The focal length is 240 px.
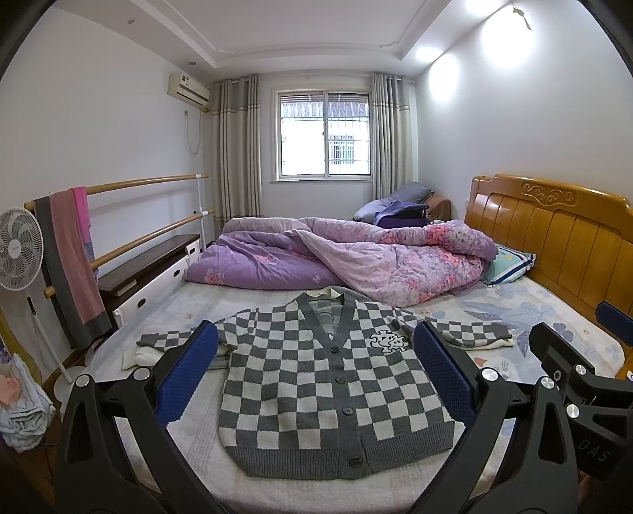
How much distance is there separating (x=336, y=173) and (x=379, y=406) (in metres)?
3.43

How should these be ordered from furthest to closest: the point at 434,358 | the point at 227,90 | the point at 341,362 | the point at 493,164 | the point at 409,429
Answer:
the point at 227,90, the point at 493,164, the point at 341,362, the point at 409,429, the point at 434,358

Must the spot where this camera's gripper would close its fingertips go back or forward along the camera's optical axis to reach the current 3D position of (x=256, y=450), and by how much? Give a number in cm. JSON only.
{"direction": "forward", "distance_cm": 23.5}

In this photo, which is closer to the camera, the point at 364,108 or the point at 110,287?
the point at 110,287

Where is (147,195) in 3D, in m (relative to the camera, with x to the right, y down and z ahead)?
(-1.754, -0.630, 2.011)

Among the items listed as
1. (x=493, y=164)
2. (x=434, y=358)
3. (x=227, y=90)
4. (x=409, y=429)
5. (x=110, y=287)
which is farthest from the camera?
(x=227, y=90)

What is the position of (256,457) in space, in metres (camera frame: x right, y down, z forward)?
(-0.120, 0.407, 0.352)

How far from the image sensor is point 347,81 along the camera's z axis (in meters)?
2.98

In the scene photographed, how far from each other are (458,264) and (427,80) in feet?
10.08

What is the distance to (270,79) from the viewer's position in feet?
9.63

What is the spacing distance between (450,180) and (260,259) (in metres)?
2.35

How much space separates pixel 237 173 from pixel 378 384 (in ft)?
11.35

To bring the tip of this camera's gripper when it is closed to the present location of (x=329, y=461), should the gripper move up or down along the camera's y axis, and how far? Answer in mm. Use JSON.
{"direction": "down", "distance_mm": 370}

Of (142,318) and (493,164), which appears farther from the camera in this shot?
(493,164)

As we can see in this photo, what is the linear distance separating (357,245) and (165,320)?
957mm

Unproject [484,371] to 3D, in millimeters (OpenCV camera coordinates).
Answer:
(66, 45, 70)

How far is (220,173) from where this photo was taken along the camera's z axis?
3.29 m

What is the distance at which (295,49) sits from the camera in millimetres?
2252

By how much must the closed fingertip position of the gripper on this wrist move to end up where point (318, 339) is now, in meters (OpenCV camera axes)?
(0.008, 0.224, 0.592)

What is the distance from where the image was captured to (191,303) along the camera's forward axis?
3.072ft

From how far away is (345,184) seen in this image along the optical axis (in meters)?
3.46

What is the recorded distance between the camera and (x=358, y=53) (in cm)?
226.9

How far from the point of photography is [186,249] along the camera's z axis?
2.29m

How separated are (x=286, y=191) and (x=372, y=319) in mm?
2986

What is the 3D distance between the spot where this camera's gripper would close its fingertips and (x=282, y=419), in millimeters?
451

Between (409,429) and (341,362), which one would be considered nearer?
(409,429)

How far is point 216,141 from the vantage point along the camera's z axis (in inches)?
124.02
